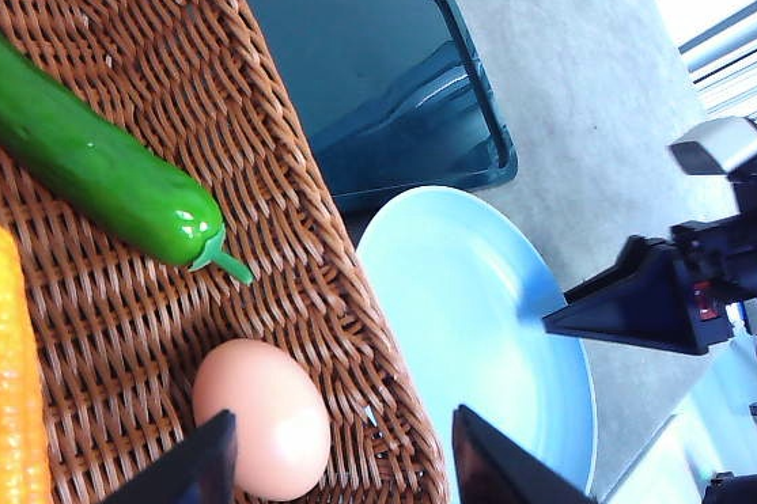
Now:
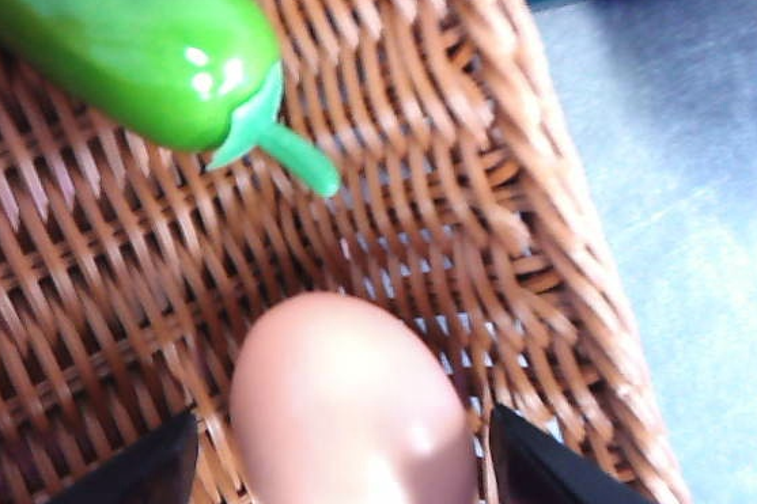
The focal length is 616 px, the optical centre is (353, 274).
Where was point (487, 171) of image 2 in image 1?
[323, 275]
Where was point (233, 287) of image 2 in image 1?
[187, 348]
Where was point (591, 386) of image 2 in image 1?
[383, 379]
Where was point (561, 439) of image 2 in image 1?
[373, 416]
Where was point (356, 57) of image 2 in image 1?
[257, 225]
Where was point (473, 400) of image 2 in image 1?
[326, 401]
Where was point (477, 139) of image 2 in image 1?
[317, 260]
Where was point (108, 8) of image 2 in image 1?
[152, 198]
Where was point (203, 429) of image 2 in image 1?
[169, 429]
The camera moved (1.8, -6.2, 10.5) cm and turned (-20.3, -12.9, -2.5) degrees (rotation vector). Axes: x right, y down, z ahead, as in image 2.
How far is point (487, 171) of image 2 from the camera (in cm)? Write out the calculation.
In image 1: (323, 275)
Lens distortion: small
Corrected for the turn = (323, 275) rotated by (20.3, 12.9, 2.5) degrees = (472, 46)
Shift in y = 46 - 171 = -125 px
Pixels from centre = 46 - 274 = -228 px
Depth = (focal length · move down - pixels from centre · move ahead) / shift = (616 · (-6.2) - (-228) · 10.5) / (-125) = (-3819.2 - (-2394)) / (-125) = -1425.2 / (-125) = 11.4 cm
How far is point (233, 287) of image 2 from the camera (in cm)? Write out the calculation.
In image 1: (187, 348)
Lens distortion: small
Corrected for the turn = (187, 348) rotated by (20.3, 12.9, 2.5) degrees = (331, 123)
Shift in y = 123 - 287 = -164 px
Pixels from centre = 123 - 274 = -151 px
Depth = (focal length · move down - pixels from centre · move ahead) / shift = (616 · (-6.2) - (-151) · 10.5) / (-164) = (-3819.2 - (-1585.5)) / (-164) = -2233.7 / (-164) = 13.6 cm
